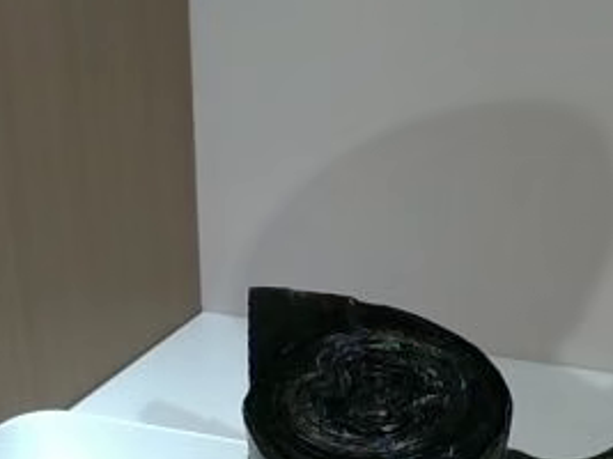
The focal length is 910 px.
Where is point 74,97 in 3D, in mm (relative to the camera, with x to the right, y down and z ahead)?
(-196, -111, 778)

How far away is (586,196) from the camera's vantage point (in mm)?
826

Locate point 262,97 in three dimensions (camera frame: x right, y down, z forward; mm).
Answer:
(-43, -132, 925)

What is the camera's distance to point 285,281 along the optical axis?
0.969 m

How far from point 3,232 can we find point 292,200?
32.1 cm

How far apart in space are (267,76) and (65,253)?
0.905ft

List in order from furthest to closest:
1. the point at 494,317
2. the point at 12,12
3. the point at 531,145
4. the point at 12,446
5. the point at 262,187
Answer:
1. the point at 262,187
2. the point at 494,317
3. the point at 531,145
4. the point at 12,12
5. the point at 12,446

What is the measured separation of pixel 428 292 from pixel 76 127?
0.375 m

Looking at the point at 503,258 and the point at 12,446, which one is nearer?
the point at 12,446

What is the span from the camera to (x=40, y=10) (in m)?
0.726

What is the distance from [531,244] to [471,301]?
8.5 centimetres

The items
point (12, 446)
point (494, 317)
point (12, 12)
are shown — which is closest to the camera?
point (12, 446)

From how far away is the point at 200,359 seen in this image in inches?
35.68

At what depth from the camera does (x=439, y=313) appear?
35.88 inches

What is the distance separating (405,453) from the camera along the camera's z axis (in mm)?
147

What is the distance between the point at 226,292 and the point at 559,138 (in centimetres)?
39.4

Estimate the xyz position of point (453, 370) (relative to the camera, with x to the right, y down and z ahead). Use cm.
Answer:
(2.6, 2.5, 15.8)

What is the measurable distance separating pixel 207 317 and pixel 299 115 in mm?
251

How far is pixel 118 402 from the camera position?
2.680ft

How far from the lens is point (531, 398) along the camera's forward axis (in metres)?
0.817

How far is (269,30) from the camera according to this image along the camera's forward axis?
90.4cm

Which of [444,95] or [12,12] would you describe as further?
[444,95]
